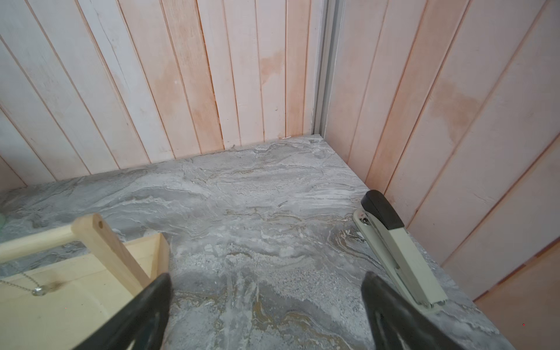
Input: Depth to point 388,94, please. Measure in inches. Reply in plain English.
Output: Close to 13.9 in.
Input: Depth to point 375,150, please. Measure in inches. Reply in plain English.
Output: Close to 16.0 in.
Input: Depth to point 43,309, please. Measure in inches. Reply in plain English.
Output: Close to 10.3 in.
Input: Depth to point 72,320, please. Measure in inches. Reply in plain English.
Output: Close to 9.9 in.
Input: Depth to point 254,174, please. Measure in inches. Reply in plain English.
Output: Close to 18.2 in.
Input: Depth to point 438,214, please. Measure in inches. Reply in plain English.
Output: Close to 11.9 in.
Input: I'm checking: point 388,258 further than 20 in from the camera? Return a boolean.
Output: false
